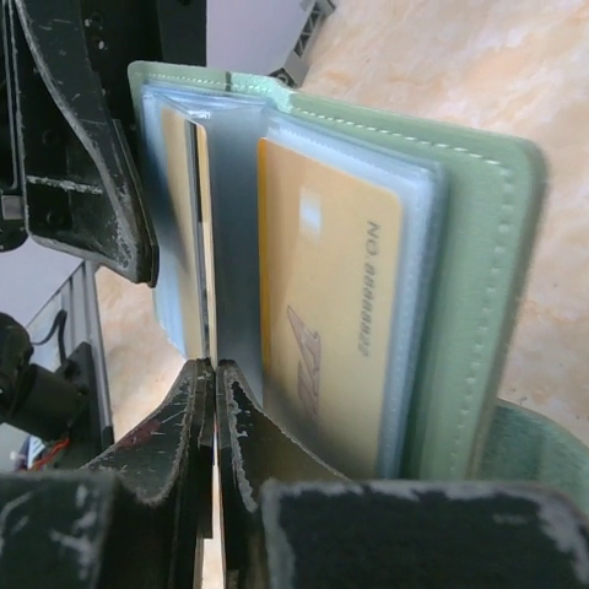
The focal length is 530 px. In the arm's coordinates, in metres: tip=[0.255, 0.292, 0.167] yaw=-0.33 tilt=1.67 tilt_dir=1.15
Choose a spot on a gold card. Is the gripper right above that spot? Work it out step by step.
Gold card: at (328, 214)
Where the gripper would land: (458, 544)
Offset right in the picture ≈ 0.056 m (measured parallel to the ground, though from here the point appears left of the landing spot)
Offset up in the picture ≈ -0.013 m (measured parallel to the ground, though from here the point appears above the landing spot)
Picture right, in the arm's axes = (cos(yaw), sin(yaw)) = (cos(-0.33), sin(-0.33)) = (0.946, -0.324)
Picture up, in the arm's axes = (-sin(yaw), cos(yaw)) = (0.324, 0.946)
Move = offset right × picture right + offset up × picture up = 0.056 × (0.946, -0.324) + (-0.013) × (0.324, 0.946) = (0.049, -0.030) m
New position = tip + move = (0.255, 0.292) + (0.049, -0.030) = (0.304, 0.262) m
Distance to move = √(0.049² + (-0.030)²) = 0.057 m
Lined up (within 0.02 m)? 0.057 ≥ 0.02, so no
